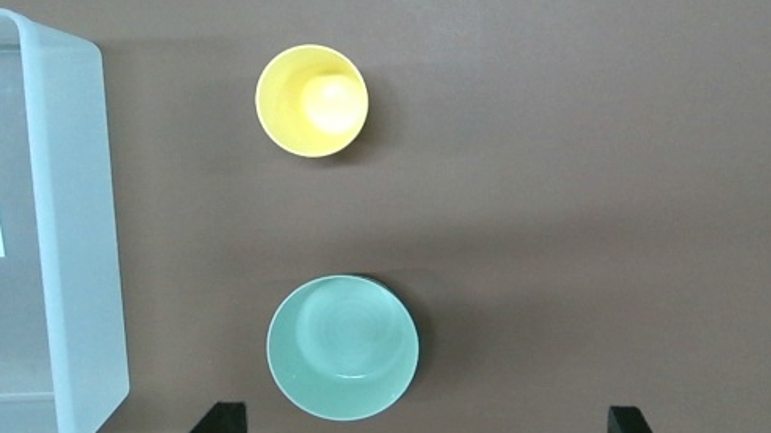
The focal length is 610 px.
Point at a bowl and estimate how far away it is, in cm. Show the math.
Position in the image: (342, 348)
Opposite edges: (268, 357), (417, 338)
Apparent span = sqrt((417 - 268)**2 + (357 - 338)**2) = 150 px
Physical span ~ 11.9 cm
Depth = focal length * physical span / apparent span = 610 * 11.9 / 150 = 48.4 cm
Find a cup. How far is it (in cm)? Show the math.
Position in the image: (310, 101)
Opposite edges: (255, 100), (367, 100)
Apparent span = 367 - 255 = 112 px
Physical span ~ 8.4 cm
Depth = focal length * physical span / apparent span = 610 * 8.4 / 112 = 45.8 cm
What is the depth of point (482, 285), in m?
0.526
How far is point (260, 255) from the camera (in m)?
0.518
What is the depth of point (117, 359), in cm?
50.2
